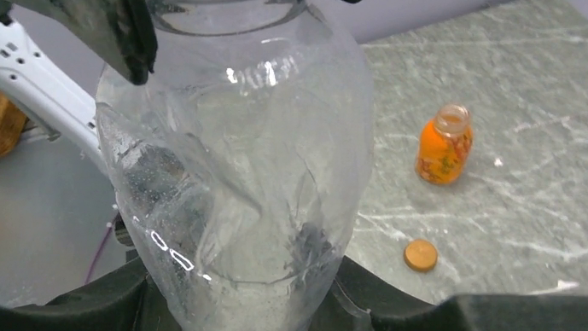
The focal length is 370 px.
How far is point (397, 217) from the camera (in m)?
0.513
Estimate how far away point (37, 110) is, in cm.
40.4
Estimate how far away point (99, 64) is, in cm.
68.6
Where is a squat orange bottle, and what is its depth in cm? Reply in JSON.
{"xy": [447, 136], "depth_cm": 45.5}
